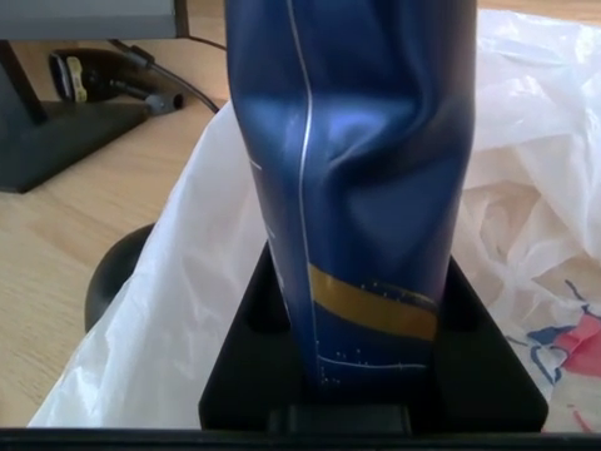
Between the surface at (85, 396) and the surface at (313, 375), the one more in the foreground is the surface at (313, 375).
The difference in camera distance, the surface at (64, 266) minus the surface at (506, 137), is 8.5 centimeters.
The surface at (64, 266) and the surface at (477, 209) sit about 25.0 centimeters from each other.
